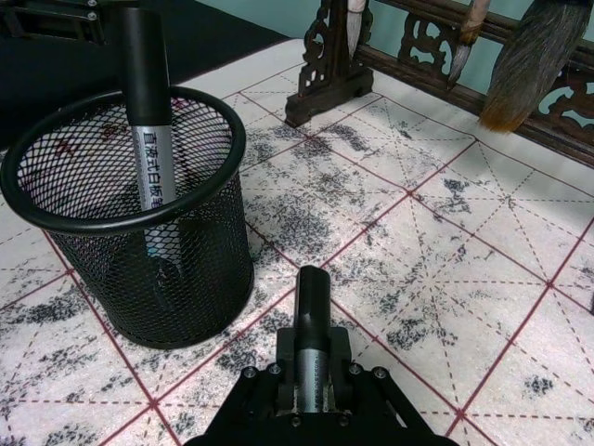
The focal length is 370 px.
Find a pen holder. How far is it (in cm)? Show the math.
Position in the image: (69, 174)
Edge pixels: (75, 104), (245, 302)
Size in pixels = √((245 - 75)² + (302 - 104)²) = 261 px
True size ≈ 12.6 cm
Distance from the camera = focal length × true size / size in pixels = 370 × 12.6 / 261 = 17.9 cm
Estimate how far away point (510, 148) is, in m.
0.303
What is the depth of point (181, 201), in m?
0.121
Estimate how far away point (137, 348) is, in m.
0.186
